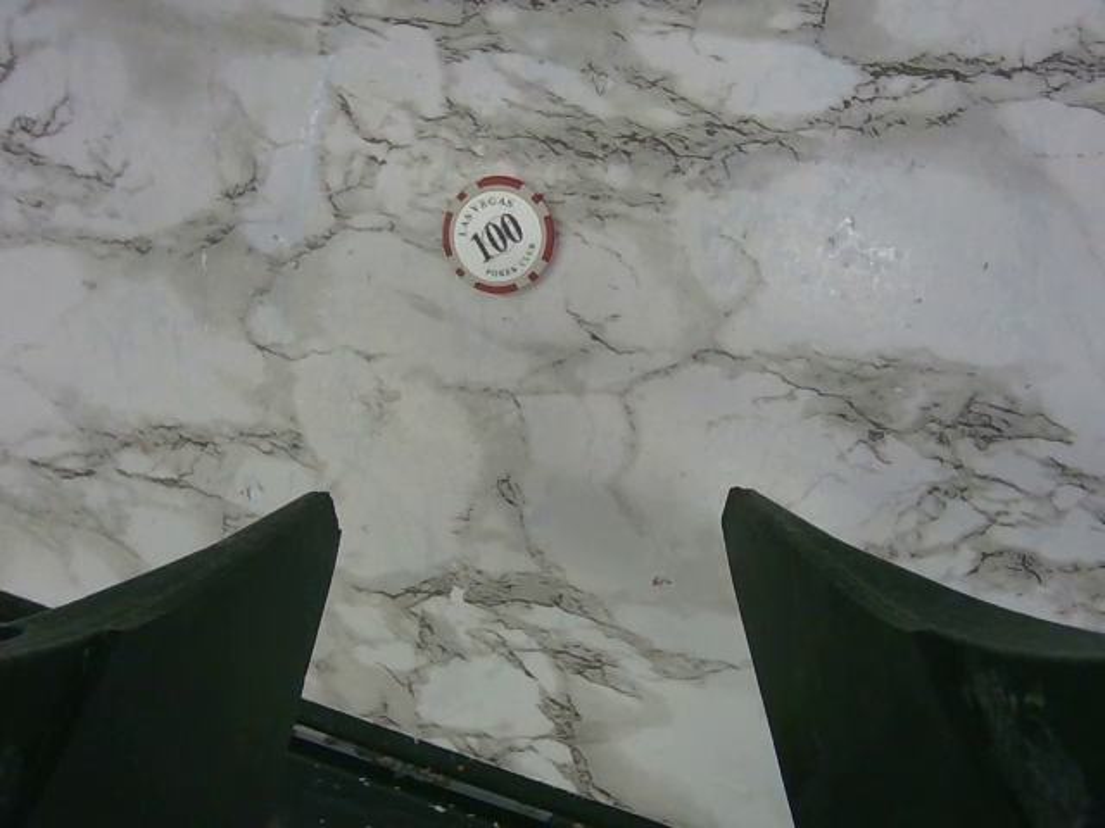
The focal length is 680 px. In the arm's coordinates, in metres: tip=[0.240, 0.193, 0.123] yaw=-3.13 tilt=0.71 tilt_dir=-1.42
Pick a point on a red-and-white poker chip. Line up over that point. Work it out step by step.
Red-and-white poker chip: at (501, 232)
Where the gripper would land: (576, 420)
Offset right in the picture ≈ -0.025 m
Offset up in the picture ≈ 0.069 m
Picture right, in the arm's axes = (cos(yaw), sin(yaw)) = (cos(-3.13), sin(-3.13)) = (-1.000, -0.012)
Picture up, in the arm's axes = (-sin(yaw), cos(yaw)) = (0.012, -1.000)
Move = offset right * picture right + offset up * picture up = -0.025 * (-1.000, -0.012) + 0.069 * (0.012, -1.000) = (0.026, -0.069) m
Goal = tip + move = (0.240, 0.193) + (0.026, -0.069) = (0.266, 0.124) m
Length of the move = sqrt(0.026^2 + (-0.069)^2) = 0.074 m
Lined up already (within 0.02 m)? 0.074 >= 0.02, so no
